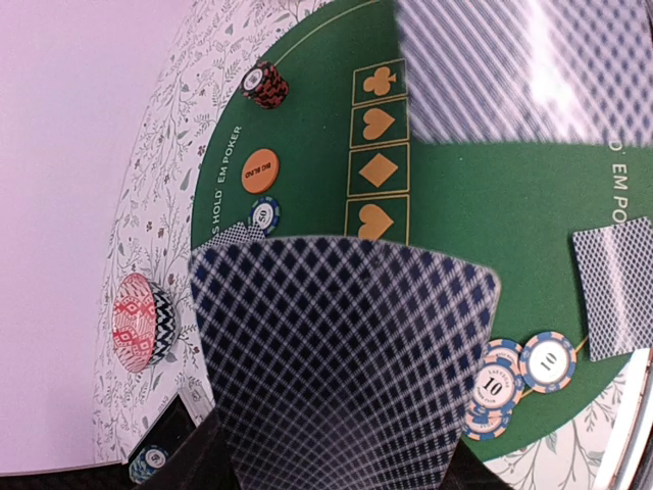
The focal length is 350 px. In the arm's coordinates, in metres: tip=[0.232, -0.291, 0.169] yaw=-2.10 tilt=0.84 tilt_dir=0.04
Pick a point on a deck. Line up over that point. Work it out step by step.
Deck: at (337, 379)
Where the gripper would land: (325, 416)
Offset right in the image ≈ 0.019 m
Offset up in the image ≈ 0.017 m
Image right, in the arm's axes = (cos(yaw), sin(yaw)) = (cos(-2.10), sin(-2.10)) = (-0.505, -0.863)
Image up, in the arm's axes = (-sin(yaw), cos(yaw)) = (0.863, -0.505)
Move = offset right × image right + offset up × image up = 0.019 × (-0.505, -0.863) + 0.017 × (0.863, -0.505) = (0.005, -0.025) m
Target = tip + move = (0.232, -0.291) + (0.005, -0.025) = (0.237, -0.316) m
Length of the move = √(0.005² + (-0.025)²) = 0.025 m
Lined up already (within 0.02 m)? 0.025 ≥ 0.02, so no
